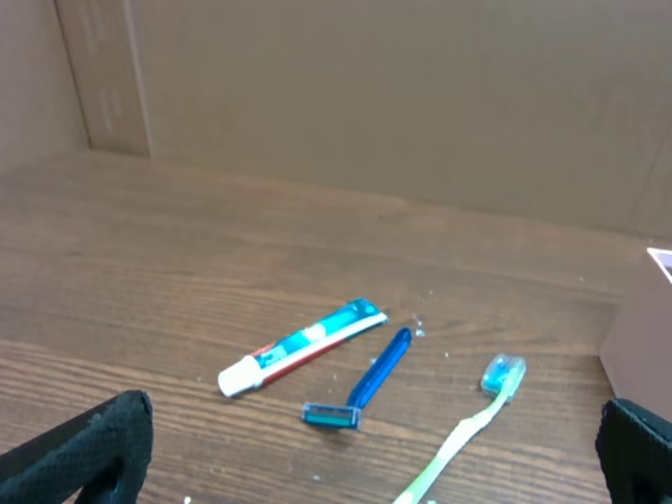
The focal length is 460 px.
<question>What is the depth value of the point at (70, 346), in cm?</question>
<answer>The camera is 34.5 centimeters from the point at (70, 346).</answer>
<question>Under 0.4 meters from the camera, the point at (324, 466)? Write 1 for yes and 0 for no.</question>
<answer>1</answer>
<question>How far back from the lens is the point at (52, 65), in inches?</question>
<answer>Maybe 25.1 inches.</answer>
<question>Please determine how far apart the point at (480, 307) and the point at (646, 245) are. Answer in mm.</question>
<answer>Approximately 289 millimeters.</answer>
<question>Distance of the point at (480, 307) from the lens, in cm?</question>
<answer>Looks like 40.7 centimeters.</answer>
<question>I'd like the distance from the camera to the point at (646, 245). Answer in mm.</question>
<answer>531 millimeters.</answer>
